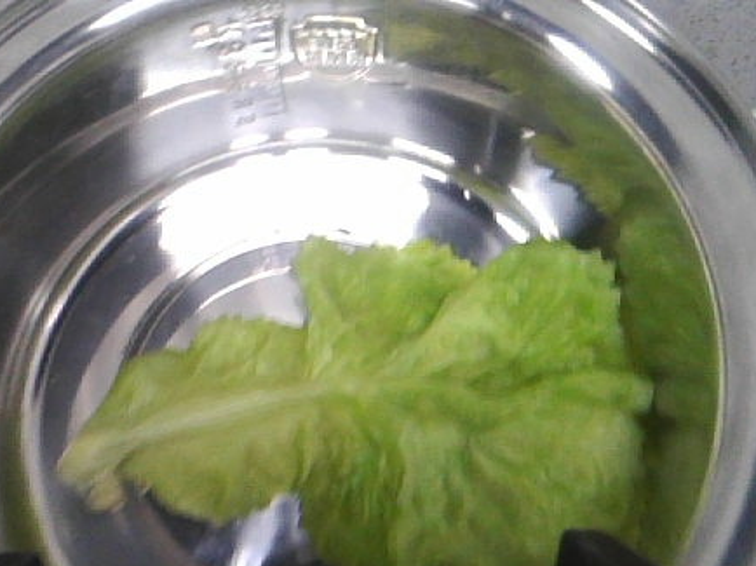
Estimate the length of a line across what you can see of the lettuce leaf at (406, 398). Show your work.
True span ≈ 13.8 cm
Opposite edges: (198, 335), (641, 469)
Apparent span = √((641 − 198)² + (469 − 335)²) = 463 px
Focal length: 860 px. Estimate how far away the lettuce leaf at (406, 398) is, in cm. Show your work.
Distance from the camera = focal length × true span ÷ apparent span = 860 × 13.8 ÷ 463 = 25.6 cm
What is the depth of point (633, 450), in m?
0.231
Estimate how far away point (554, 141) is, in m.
0.247
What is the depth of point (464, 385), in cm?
25.2
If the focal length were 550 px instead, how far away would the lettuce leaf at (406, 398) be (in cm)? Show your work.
Distance from the camera = focal length × true span ÷ apparent span = 550 × 13.8 ÷ 463 = 16.4 cm
